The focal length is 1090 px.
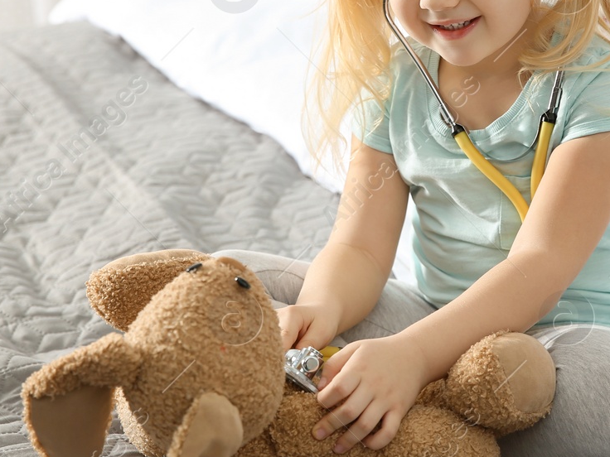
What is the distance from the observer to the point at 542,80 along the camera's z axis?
0.93 metres

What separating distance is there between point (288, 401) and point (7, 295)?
1.50 feet

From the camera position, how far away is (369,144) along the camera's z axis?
41.6 inches

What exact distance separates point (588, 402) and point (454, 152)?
281 millimetres

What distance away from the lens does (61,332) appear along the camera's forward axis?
3.55ft

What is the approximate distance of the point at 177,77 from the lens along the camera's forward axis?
5.36 ft

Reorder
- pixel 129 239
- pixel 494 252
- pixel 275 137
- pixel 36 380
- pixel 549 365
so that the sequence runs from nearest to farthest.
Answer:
pixel 36 380, pixel 549 365, pixel 494 252, pixel 129 239, pixel 275 137

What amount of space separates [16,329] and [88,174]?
0.35 meters

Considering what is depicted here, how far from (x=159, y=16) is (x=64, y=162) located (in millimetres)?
418

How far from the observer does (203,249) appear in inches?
47.4

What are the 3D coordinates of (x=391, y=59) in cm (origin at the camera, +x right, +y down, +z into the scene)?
(8, -16, 105)

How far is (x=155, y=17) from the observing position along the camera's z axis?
176cm

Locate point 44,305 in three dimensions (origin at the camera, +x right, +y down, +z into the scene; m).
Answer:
(-0.26, 0.08, 1.14)

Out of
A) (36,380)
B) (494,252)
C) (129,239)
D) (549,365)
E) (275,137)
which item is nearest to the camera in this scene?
(36,380)

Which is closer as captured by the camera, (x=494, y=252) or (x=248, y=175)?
(x=494, y=252)

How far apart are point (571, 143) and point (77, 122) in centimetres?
82

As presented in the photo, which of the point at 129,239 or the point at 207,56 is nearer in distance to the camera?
the point at 129,239

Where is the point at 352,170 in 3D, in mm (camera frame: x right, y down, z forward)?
(47, -56, 1066)

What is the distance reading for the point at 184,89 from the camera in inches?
65.0

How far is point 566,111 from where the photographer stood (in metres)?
0.91

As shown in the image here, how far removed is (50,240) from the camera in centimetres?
126

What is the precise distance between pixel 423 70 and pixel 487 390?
0.33 metres

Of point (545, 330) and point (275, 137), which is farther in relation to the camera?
point (275, 137)
